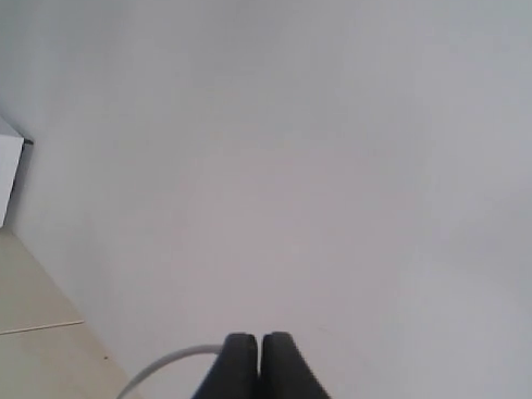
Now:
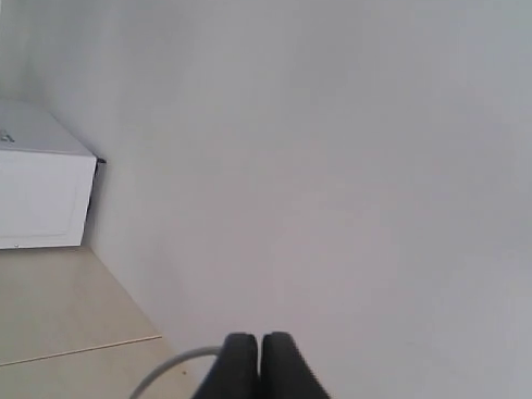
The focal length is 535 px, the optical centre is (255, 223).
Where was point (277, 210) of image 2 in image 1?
[206, 201]
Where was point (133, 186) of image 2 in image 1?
[61, 170]
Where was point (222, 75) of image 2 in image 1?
[157, 66]
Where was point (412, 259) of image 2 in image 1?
[327, 253]
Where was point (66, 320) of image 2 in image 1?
out of view
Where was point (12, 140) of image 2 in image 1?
out of view
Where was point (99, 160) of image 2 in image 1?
[26, 141]
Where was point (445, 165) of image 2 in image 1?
[359, 169]
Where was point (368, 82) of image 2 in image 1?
[295, 86]
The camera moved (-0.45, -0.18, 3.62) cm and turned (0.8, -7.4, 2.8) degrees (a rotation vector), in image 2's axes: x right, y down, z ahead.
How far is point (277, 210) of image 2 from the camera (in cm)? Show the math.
Same point in image 1: (206, 201)
Lens distortion: small
Without the rotation = (206, 201) rotated by (-0.8, 7.4, -2.8) degrees = (274, 209)
Shift in x = 274 − 277 = -3 px, too small to triangulate
Depth ≈ 83.8 cm
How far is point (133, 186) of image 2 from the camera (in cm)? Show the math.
Same point in image 1: (61, 170)
Lens distortion: small
Without the rotation = (61, 170) rotated by (-0.8, 7.4, -2.8) degrees = (134, 187)
Shift in x = 134 − 133 = 1 px, too small to triangulate
Depth ≈ 119.7 cm
